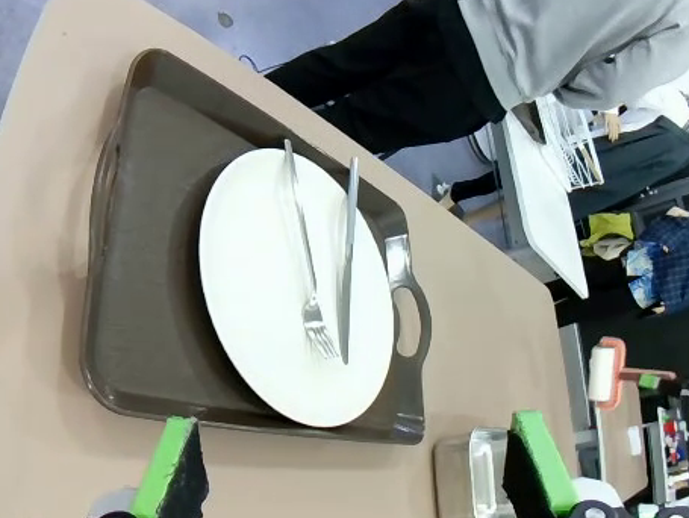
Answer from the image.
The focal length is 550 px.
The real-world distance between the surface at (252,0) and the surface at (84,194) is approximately 199.9 cm.
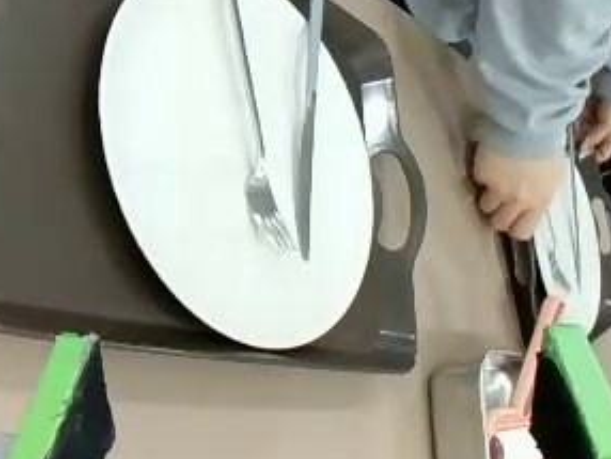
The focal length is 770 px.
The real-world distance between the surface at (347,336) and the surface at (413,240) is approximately 10.7 cm.
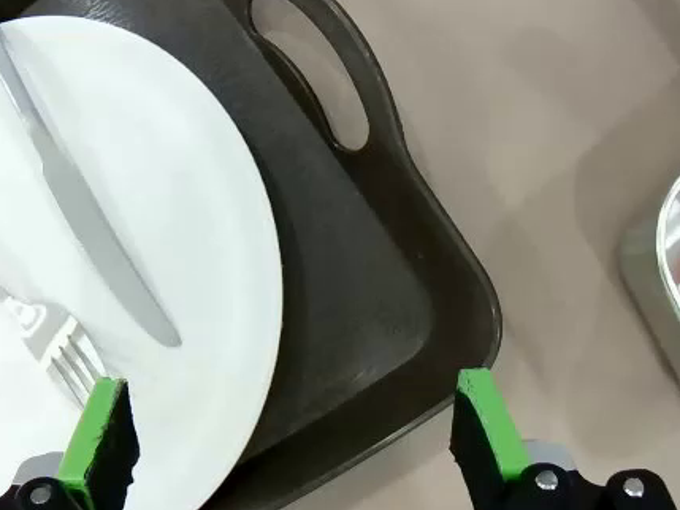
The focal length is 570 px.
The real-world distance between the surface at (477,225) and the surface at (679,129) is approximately 11.7 cm.
